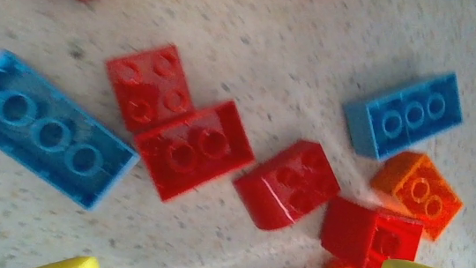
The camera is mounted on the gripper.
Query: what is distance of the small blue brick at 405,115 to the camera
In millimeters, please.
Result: 188 mm
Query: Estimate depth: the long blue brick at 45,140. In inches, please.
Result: 5.4 in
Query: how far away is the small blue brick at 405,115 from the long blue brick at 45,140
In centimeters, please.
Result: 17.8 cm
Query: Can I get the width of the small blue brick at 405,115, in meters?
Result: 0.033 m
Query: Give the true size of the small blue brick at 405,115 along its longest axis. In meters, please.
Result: 0.067 m
